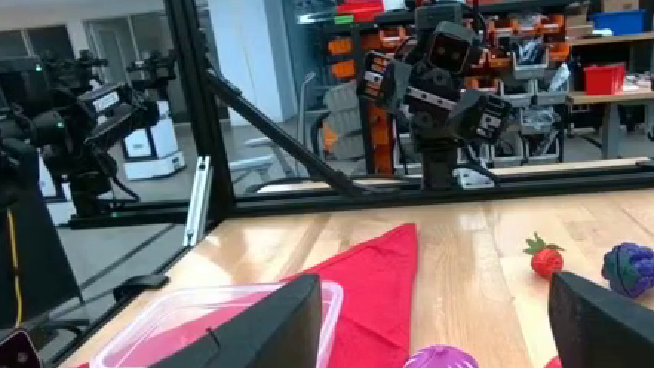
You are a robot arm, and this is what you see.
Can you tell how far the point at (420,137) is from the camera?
Roughly 71.8cm
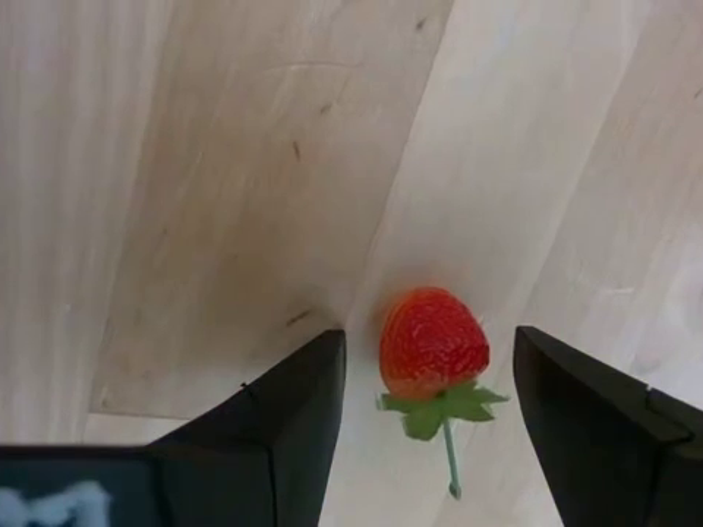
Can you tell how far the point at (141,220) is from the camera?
Roughly 8.4cm
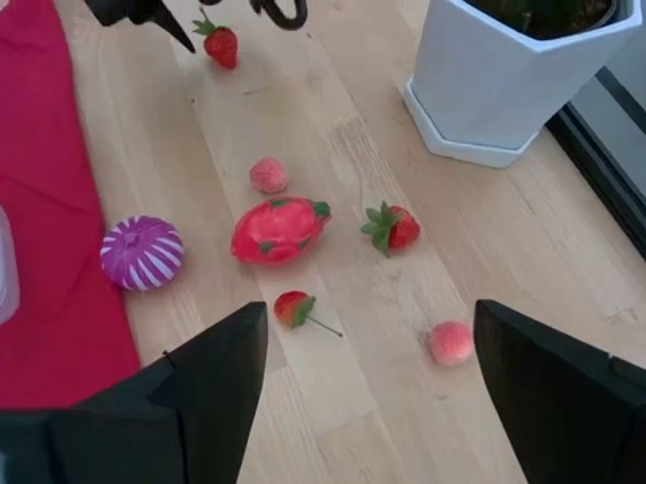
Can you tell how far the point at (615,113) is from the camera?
Roughly 151.6cm
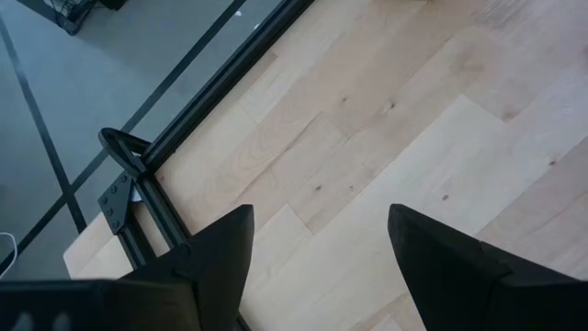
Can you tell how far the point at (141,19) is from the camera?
Roughly 187.5cm
